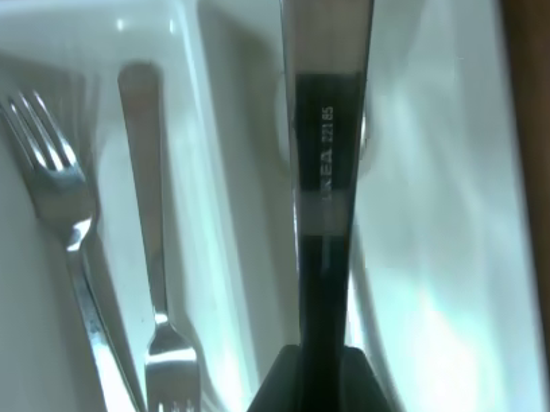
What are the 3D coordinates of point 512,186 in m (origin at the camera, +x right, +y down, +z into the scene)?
(0.098, -0.008, 0.171)

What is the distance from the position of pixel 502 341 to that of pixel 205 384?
0.14 m

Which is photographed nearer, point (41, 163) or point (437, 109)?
point (437, 109)

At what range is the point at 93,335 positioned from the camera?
215mm

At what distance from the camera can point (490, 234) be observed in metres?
0.17

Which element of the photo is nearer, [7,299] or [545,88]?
[7,299]

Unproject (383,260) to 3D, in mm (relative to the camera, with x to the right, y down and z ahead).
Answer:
(56, 28, 219)

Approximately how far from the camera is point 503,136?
0.17 metres

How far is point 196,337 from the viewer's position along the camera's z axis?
0.22 m

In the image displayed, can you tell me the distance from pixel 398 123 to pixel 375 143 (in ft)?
0.05

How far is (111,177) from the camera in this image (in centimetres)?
21.8

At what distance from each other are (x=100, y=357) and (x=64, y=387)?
2.0 cm

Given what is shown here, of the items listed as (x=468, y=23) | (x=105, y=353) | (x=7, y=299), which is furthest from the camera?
(x=105, y=353)

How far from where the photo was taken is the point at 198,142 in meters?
0.22

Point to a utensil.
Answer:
[325, 127]

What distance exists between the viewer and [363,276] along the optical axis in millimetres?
217

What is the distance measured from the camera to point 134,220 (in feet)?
0.71

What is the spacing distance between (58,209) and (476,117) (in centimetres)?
19.0
